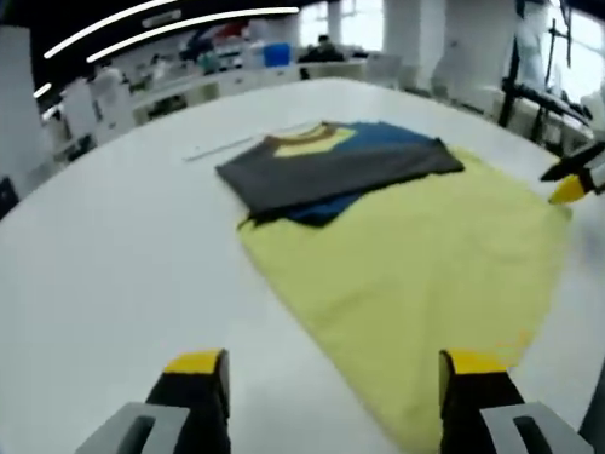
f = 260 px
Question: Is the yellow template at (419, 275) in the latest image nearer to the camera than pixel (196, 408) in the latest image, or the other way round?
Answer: pixel (196, 408) in the latest image

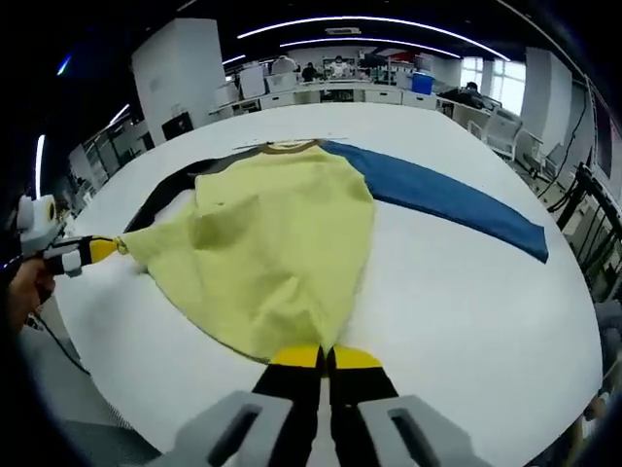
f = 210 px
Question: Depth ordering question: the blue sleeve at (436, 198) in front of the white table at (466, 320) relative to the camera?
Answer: no

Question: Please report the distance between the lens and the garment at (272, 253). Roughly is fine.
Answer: approximately 167 mm

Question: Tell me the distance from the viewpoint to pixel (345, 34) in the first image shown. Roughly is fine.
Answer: approximately 4443 mm

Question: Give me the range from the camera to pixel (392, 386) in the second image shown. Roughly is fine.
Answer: approximately 66 mm

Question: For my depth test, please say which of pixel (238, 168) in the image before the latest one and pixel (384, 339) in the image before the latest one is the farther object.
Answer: pixel (238, 168) in the image before the latest one

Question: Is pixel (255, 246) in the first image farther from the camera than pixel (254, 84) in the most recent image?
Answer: no

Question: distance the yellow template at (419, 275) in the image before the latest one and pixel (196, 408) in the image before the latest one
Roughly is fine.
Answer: approximately 170 mm

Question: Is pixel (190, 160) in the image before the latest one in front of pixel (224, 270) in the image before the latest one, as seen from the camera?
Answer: no

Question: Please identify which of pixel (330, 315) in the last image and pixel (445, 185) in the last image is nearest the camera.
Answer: pixel (330, 315) in the last image

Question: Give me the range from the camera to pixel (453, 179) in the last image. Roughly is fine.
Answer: approximately 274 mm

